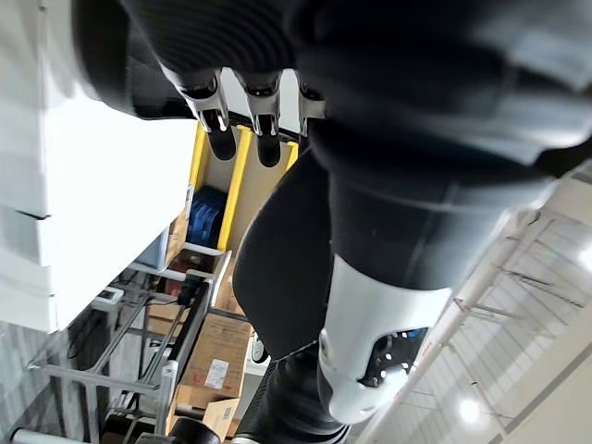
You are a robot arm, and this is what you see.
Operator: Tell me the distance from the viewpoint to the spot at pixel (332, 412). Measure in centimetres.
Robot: About 12.6 centimetres from the camera.
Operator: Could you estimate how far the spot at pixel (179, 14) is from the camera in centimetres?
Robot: Somewhere near 6.3 centimetres.
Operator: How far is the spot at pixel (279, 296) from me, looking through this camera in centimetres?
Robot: Close to 14.2 centimetres.
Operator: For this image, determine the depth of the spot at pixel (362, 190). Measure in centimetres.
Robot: The depth is 6.4 centimetres.
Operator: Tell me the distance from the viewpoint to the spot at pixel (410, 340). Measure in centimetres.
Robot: 9.6 centimetres.
